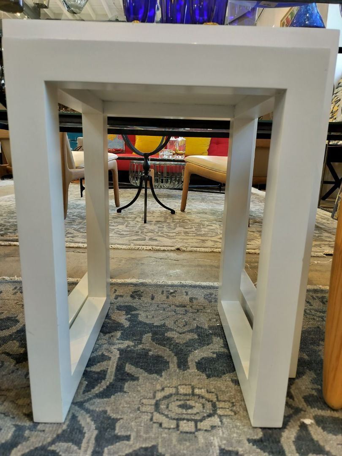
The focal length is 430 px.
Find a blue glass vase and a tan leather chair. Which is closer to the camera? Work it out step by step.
Blue glass vase: pixel (308, 17), depth ≈ 109.9 cm
Tan leather chair: pixel (220, 167), depth ≈ 241.0 cm
Comparison: 109.9 < 241.0
Closer: blue glass vase
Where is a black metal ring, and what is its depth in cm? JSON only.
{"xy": [149, 153], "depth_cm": 259.1}
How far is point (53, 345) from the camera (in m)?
0.915
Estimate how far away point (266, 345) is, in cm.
91.6
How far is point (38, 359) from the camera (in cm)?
92.0
